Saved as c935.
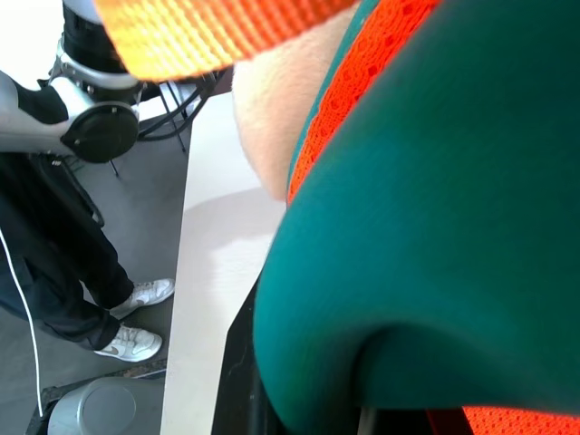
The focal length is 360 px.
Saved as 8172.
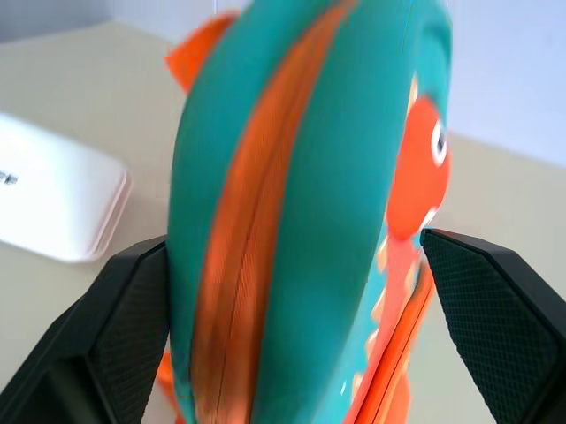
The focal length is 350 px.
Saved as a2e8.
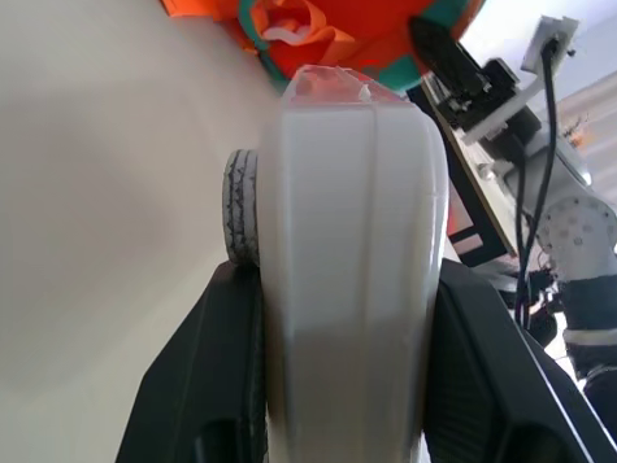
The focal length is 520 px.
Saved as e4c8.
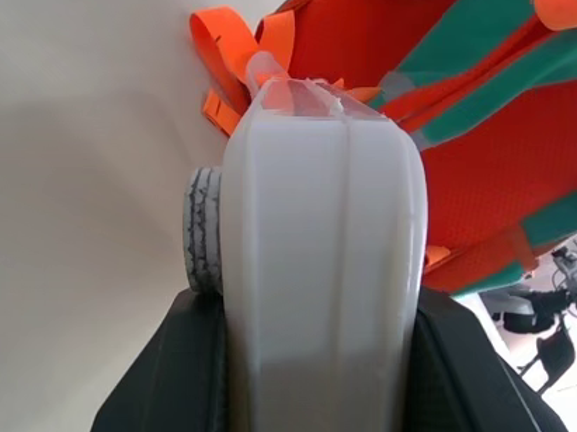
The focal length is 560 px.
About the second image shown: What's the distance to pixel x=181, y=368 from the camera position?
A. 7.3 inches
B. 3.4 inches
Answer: B
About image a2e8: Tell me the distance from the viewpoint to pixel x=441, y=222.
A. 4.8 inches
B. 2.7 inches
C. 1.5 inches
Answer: B
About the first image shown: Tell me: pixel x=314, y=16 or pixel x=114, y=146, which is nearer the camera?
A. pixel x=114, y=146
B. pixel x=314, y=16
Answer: B
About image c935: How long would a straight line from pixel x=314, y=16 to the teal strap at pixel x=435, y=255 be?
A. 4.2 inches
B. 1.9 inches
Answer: B
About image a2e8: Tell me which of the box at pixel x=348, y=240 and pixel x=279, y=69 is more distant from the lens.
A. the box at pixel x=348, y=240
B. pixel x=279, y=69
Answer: B
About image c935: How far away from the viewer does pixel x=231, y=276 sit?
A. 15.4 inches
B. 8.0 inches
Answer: A
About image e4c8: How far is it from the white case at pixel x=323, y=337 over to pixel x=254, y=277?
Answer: 0.4 inches.
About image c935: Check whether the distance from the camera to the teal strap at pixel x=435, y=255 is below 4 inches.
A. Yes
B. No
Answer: A
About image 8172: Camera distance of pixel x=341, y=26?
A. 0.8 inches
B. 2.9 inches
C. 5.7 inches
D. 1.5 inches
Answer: B
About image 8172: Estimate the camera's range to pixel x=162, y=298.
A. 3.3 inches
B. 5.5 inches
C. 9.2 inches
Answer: A
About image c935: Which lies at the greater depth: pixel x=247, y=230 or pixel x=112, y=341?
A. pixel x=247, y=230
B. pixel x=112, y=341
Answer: B
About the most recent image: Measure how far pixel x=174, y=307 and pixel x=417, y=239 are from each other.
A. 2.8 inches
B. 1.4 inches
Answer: B
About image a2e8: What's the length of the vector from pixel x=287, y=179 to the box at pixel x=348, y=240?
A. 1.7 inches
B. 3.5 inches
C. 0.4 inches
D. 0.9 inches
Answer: C
